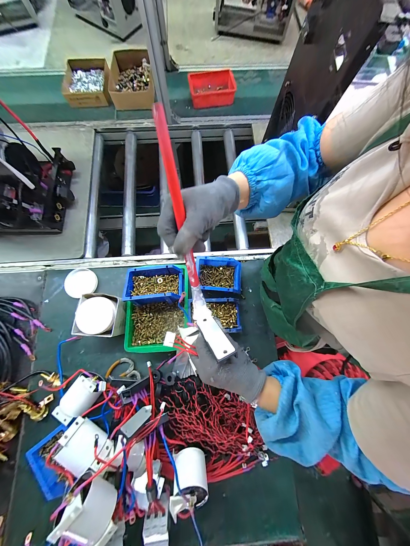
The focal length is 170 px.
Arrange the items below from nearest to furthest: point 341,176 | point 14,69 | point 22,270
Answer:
point 341,176, point 22,270, point 14,69

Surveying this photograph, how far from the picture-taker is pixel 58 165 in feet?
2.00

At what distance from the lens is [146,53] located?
0.73 m

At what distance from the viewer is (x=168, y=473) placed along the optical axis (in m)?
0.48

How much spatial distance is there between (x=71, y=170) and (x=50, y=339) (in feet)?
1.97

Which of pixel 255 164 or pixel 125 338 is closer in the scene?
pixel 255 164

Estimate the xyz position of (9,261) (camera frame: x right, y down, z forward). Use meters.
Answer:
(-0.697, -0.040, 0.619)

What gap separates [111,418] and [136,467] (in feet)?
0.46

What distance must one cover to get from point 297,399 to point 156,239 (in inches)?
50.88

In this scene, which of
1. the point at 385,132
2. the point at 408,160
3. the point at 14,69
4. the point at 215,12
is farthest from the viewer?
the point at 215,12

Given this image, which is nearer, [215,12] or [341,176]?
[341,176]

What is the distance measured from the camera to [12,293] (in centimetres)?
57.6

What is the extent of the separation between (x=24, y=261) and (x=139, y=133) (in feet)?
2.27

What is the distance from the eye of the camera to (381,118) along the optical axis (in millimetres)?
244

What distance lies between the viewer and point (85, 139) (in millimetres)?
711

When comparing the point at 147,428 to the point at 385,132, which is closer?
the point at 385,132

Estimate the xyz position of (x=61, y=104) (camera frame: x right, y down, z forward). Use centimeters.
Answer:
(-61.2, -71.6, 73.8)

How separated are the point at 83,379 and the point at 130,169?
2.520ft

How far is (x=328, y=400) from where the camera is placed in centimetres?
24.4

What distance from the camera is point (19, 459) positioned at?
48.0 cm

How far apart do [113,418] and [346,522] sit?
1.76 meters

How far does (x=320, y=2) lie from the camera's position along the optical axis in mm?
340

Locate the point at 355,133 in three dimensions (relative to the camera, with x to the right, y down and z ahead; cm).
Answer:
(22.7, -21.1, 26.3)
